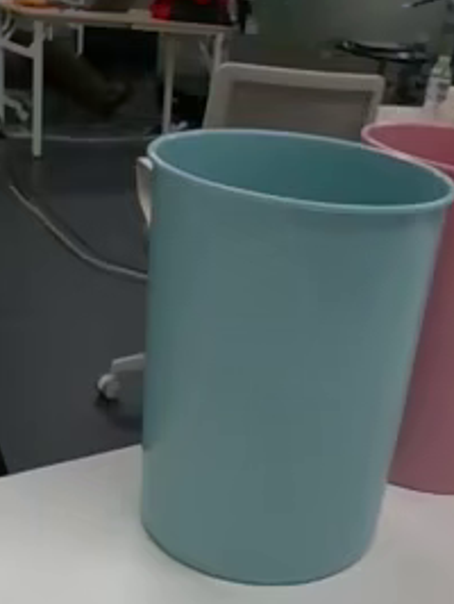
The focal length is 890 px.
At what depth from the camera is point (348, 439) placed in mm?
436

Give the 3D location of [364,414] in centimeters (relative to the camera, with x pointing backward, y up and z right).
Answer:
(-43.4, -5.6, 6.8)

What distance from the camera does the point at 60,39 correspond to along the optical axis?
4.62 meters

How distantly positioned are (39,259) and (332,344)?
9.113 ft

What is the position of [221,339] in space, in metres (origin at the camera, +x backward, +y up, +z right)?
(-0.409, -0.018, -0.002)

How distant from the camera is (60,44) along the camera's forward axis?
461.3 cm

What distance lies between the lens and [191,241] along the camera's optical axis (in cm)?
40.1

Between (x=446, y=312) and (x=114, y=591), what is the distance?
0.24 metres

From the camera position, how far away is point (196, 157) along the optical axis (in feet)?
1.60

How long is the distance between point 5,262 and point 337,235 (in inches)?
109.84

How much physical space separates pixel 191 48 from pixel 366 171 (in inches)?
186.04

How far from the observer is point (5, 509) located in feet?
1.66

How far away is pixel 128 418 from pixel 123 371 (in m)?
0.14

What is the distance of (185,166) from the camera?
1.576 feet

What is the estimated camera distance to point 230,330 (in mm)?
405

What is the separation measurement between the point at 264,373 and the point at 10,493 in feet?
0.64

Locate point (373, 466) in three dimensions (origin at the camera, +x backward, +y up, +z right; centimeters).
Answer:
(-45.9, -8.7, 7.7)

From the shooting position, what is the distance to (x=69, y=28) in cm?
461.1
